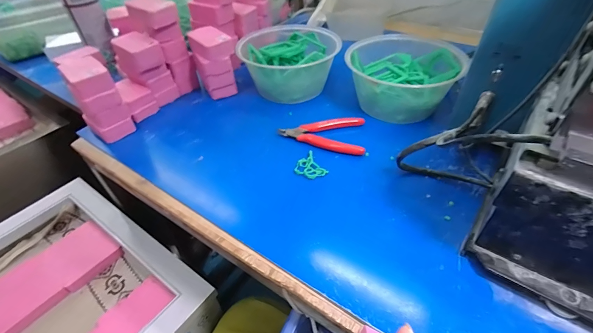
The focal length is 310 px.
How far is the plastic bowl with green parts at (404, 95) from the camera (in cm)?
47.0
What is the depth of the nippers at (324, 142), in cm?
44.0
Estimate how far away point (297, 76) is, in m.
0.486
